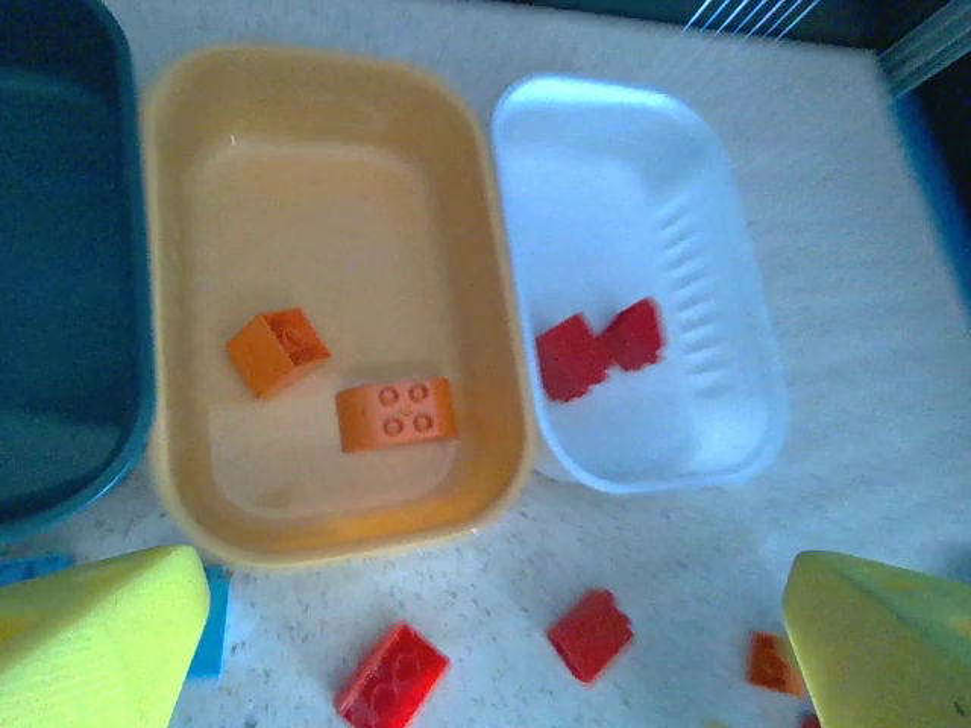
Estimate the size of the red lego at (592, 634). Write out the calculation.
Real span ~ 4.0 cm
Edges: (565, 661), (618, 611)
Span in pixels = sqrt((618 - 565)**2 + (661 - 611)**2) = 73 px
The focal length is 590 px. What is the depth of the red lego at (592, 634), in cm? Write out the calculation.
Distance = focal length * real span / span in pixels = 590 * 4.0 / 73 = 32.3 cm
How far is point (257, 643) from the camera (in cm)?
27.6
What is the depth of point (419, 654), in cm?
28.1
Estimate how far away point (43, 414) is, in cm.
26.6
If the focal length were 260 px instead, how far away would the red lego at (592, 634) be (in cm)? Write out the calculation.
Distance = focal length * real span / span in pixels = 260 * 4.0 / 73 = 14.2 cm
